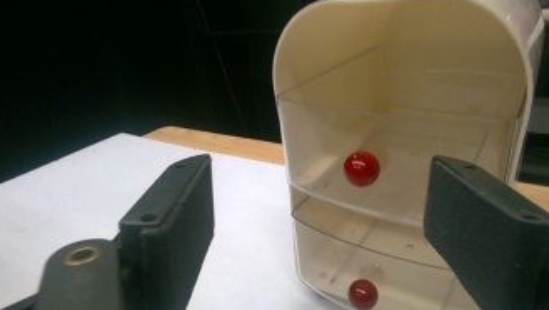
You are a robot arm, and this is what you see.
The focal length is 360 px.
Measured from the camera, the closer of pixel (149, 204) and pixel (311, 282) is pixel (149, 204).
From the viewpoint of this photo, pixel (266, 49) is 171.0 cm away.
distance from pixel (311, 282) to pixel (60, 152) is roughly 126.5 cm
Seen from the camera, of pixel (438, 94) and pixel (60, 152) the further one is pixel (60, 152).
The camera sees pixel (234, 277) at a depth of 30.9 cm.
